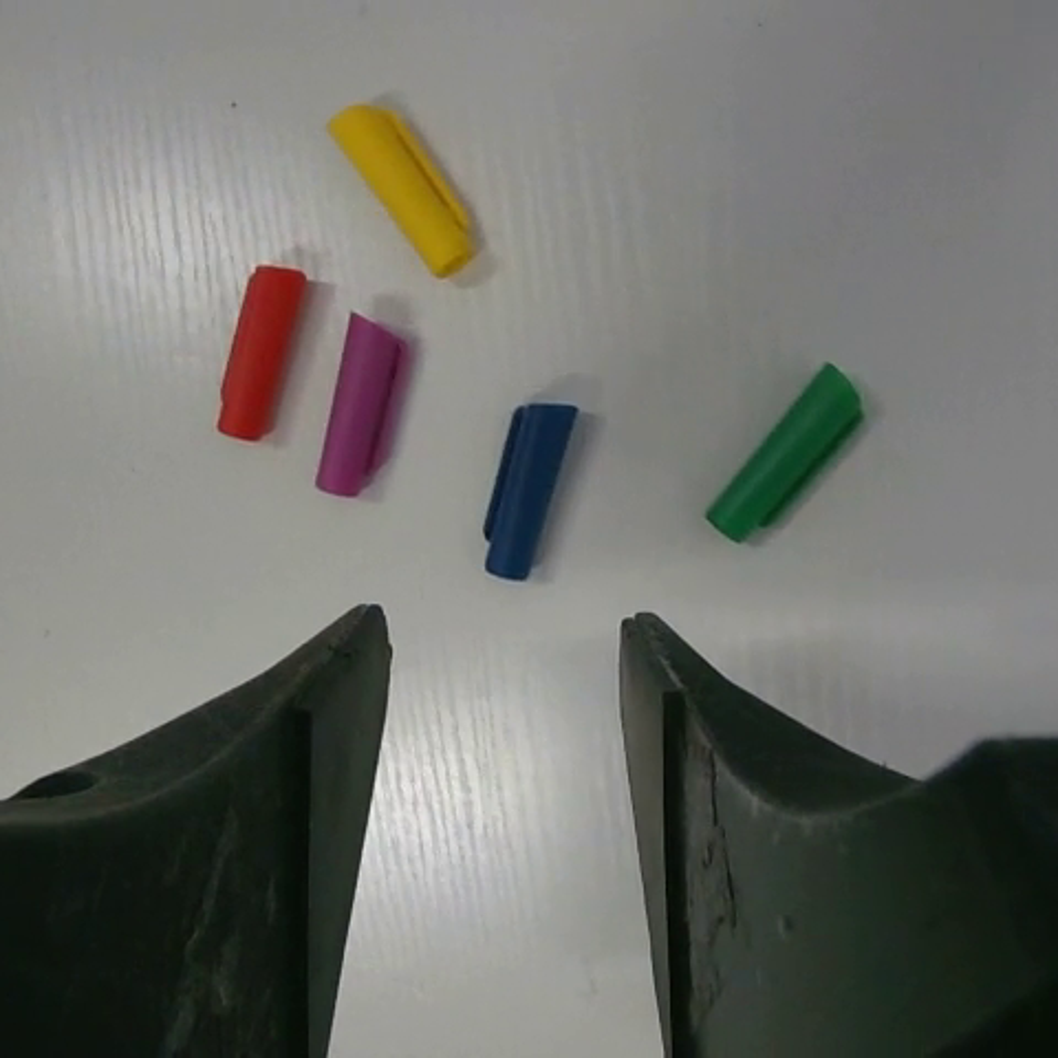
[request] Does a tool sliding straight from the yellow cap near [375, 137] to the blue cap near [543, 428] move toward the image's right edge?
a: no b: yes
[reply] b
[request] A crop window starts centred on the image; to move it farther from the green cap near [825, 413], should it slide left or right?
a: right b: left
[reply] b
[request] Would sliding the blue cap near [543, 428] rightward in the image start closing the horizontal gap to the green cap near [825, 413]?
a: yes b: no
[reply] a
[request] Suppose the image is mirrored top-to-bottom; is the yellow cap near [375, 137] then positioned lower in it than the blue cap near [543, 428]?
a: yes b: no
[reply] a
